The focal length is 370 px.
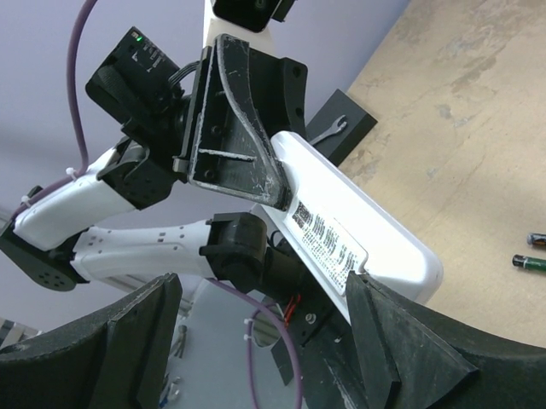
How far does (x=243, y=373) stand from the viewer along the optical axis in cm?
53.5

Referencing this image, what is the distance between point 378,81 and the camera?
65.1 cm

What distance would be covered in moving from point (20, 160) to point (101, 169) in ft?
1.233

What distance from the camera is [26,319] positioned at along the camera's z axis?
2.643 ft

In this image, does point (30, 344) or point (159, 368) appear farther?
point (159, 368)

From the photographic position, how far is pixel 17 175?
0.644m

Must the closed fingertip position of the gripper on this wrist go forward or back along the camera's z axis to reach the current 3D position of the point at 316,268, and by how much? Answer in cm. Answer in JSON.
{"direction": "forward", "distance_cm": 3.2}

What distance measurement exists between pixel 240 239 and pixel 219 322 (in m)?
0.283

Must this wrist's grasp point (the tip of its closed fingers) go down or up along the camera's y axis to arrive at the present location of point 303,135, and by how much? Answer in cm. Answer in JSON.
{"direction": "up", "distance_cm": 7.4}

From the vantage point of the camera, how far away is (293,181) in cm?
19.7

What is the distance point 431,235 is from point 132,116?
1.043 ft

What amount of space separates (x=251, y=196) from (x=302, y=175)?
1.33 inches

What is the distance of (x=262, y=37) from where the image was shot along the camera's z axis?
0.897 feet

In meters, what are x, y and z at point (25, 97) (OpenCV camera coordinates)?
(-0.412, -0.178, 0.605)

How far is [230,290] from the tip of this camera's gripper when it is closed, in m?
0.351

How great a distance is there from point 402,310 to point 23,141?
719 millimetres

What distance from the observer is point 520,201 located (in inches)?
13.19

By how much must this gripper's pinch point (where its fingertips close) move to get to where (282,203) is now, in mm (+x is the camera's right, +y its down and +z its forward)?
(9, -29, 47)

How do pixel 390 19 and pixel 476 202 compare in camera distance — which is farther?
pixel 390 19

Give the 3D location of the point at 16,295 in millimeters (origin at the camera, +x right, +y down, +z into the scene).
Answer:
(-553, 196, 779)

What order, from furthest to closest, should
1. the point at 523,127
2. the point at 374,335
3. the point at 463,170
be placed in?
the point at 463,170
the point at 523,127
the point at 374,335

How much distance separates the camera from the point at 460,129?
0.438 metres

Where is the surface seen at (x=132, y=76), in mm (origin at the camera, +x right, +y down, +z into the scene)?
(-112, -103, 295)

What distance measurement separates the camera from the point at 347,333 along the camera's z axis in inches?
16.44

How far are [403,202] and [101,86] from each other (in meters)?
0.348

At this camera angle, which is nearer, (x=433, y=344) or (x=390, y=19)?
(x=433, y=344)

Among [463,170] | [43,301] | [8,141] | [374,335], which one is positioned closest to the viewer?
[374,335]
